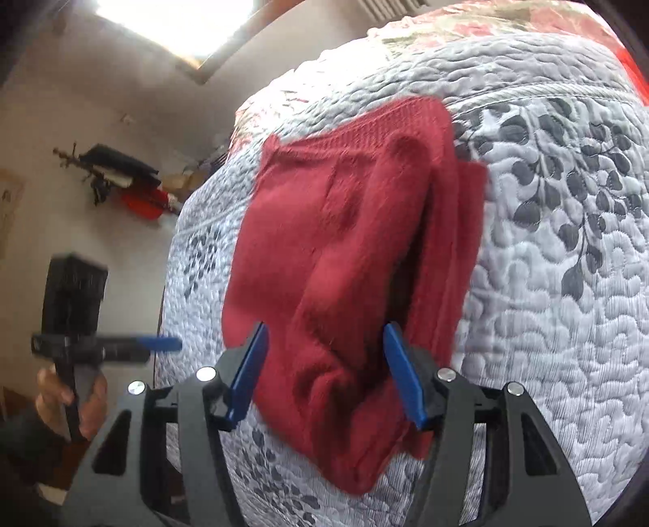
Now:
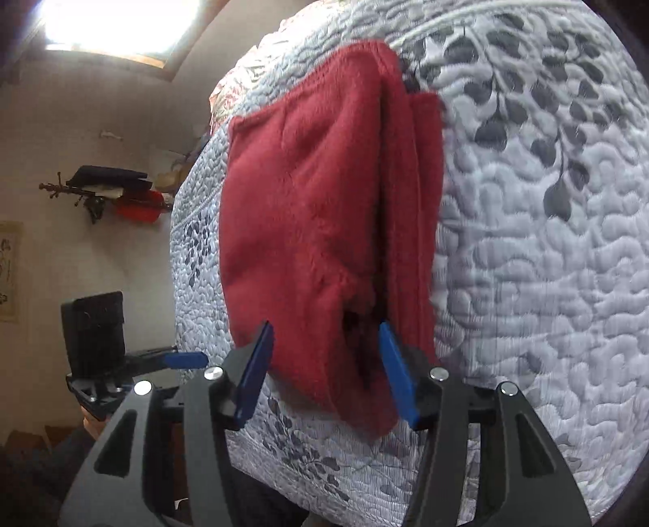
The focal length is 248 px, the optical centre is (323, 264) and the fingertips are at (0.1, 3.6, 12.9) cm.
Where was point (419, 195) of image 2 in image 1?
[454, 261]
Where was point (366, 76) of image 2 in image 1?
[419, 133]
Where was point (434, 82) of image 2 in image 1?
[486, 155]
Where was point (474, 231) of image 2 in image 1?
[499, 302]
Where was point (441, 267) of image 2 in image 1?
[462, 332]
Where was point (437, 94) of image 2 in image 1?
[487, 167]
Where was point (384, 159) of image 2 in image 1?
[424, 219]
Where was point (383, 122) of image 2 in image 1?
[429, 182]
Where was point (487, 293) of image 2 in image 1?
[501, 359]
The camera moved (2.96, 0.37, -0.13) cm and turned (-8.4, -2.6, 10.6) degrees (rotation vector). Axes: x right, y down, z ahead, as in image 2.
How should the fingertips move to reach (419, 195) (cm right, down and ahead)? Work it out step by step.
Same point in image 1: (454, 261)
Lens distortion: too large to triangulate
Estimated depth ≈ 13.4 cm
Right of the camera ≈ 5.6 cm
Down from the camera ≈ -4.0 cm
Offset = (right, down, depth) - fingertips = (5.6, -4.0, 13.4) - (0.1, 3.6, 12.9) = (5.5, -7.6, 0.5) cm
If I closed now, would that point be between the fingertips? no
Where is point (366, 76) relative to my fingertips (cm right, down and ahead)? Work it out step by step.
Same point in image 1: (419, 133)
Lens distortion: too large to triangulate
Estimated depth ≈ 13.0 cm
Right of the camera ≈ 2.9 cm
Down from the camera ≈ -12.6 cm
Offset = (right, down, depth) - fingertips = (2.9, -12.6, 13.0) - (0.1, 3.6, 12.9) = (2.8, -16.2, 0.1) cm
If I closed now, would that point be between the fingertips? no
